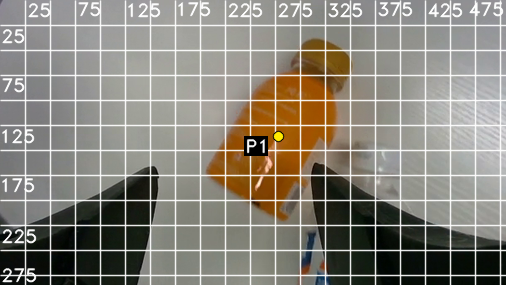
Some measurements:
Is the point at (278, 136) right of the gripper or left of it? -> right
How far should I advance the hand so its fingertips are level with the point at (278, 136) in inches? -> approximately 1.7 inches
